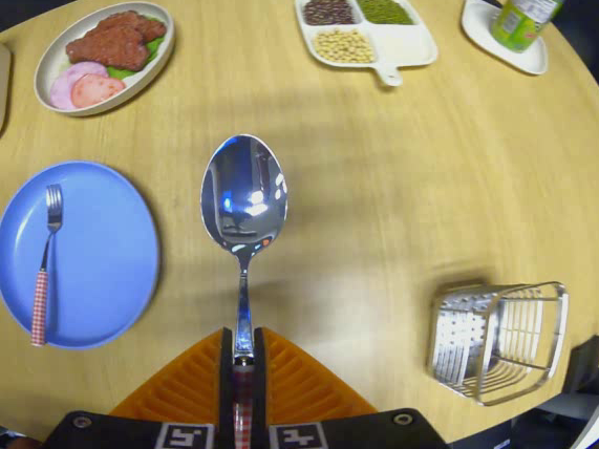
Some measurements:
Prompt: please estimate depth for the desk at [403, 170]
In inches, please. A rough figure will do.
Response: About 13 in.

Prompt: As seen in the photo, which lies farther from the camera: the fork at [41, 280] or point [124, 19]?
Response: Point [124, 19].

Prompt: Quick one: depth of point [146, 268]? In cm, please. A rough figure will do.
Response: About 29 cm.

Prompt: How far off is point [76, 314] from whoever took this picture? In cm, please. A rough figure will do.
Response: About 28 cm.

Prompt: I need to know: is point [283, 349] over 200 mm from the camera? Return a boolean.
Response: False

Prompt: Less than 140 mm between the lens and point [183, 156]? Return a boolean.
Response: False

